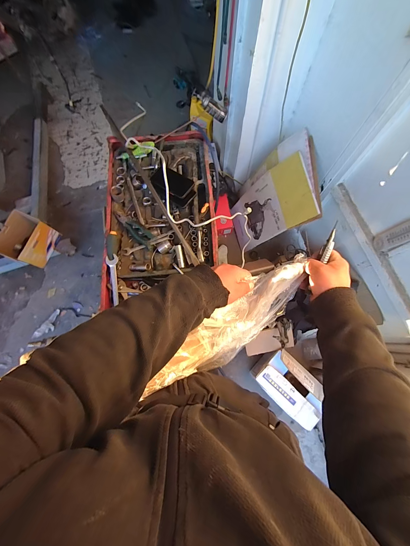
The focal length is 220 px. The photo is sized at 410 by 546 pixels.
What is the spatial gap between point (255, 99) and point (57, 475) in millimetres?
1363

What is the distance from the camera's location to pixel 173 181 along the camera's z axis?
2.774 ft

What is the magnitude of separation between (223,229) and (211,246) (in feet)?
2.72

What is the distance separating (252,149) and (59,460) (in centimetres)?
151.6

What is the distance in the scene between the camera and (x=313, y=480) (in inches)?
8.82

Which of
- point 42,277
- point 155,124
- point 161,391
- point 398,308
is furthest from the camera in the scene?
point 155,124

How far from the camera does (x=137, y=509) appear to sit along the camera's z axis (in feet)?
0.57

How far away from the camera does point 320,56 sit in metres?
0.94

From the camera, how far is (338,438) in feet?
1.01

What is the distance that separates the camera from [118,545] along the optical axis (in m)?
0.15

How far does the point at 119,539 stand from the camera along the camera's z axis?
0.15 meters

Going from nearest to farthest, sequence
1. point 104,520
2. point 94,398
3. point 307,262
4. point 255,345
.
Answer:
point 104,520, point 94,398, point 307,262, point 255,345

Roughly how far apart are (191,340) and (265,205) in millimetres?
1058

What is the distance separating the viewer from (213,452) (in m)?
0.22

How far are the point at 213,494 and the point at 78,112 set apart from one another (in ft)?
8.53

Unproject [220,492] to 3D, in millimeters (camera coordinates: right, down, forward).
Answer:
(13, 187, 189)

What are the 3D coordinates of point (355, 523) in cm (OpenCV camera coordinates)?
(13.1, 21.9, 19.4)

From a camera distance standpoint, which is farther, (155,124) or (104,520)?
(155,124)

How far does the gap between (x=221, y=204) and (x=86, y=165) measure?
113.7 cm

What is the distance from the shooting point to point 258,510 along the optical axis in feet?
0.57

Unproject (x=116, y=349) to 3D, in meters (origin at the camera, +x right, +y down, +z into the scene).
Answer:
(-0.120, 0.103, 0.300)

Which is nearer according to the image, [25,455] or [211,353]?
[25,455]

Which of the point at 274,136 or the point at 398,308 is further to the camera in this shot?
the point at 274,136
